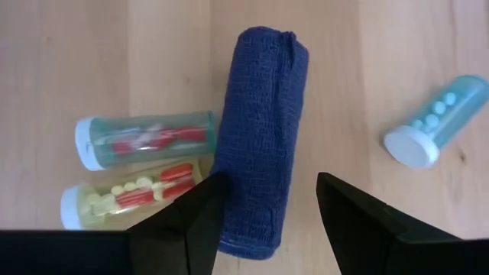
the dark blue wrap roll end-to-end length - 0.093m
the white cap located at x=82, y=130 to the dark blue wrap roll located at x=257, y=138 dist - 0.082m
lens-to-dark blue wrap roll distance - 0.100m
the dark blue wrap roll width estimate - 0.032m
